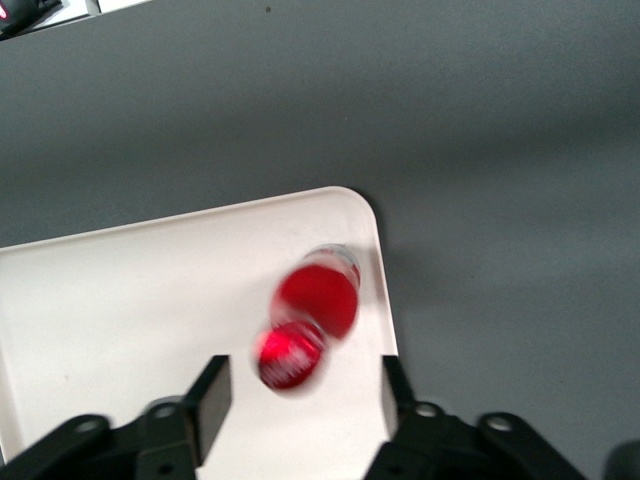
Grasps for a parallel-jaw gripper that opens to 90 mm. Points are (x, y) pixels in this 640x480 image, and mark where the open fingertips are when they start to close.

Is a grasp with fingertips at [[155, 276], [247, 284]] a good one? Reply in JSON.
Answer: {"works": false, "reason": "misses"}

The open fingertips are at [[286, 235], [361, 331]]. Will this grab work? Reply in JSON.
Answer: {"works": false, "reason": "slips"}

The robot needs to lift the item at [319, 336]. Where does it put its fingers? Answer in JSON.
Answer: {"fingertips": [[247, 318], [348, 356]]}

